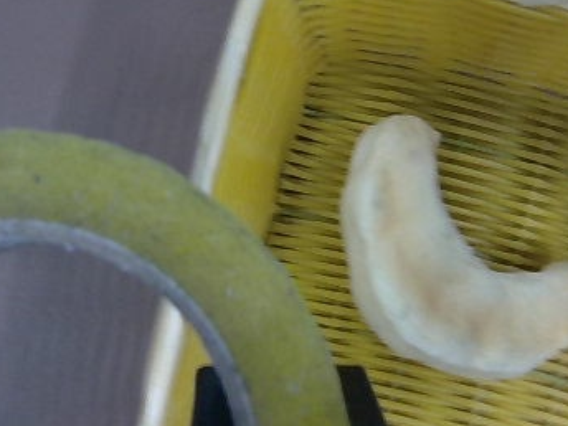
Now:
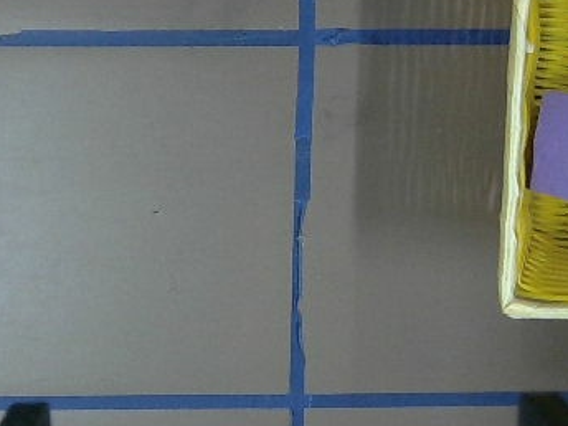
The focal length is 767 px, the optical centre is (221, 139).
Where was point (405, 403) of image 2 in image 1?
out of view
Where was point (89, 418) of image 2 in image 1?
out of view
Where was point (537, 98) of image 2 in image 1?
out of view
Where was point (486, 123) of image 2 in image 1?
out of view
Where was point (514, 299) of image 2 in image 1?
out of view
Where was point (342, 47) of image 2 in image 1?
out of view
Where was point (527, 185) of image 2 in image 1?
out of view
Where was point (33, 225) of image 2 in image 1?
out of view
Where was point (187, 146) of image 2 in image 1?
out of view
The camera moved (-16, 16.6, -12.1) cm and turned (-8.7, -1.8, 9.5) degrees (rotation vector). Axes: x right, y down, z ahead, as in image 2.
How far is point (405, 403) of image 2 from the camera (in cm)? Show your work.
Same point in image 1: out of view, so can't triangulate
Estimated depth ≈ 50.2 cm
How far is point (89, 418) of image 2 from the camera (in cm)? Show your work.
Same point in image 1: out of view, so can't triangulate
Estimated depth ≈ 50.0 cm
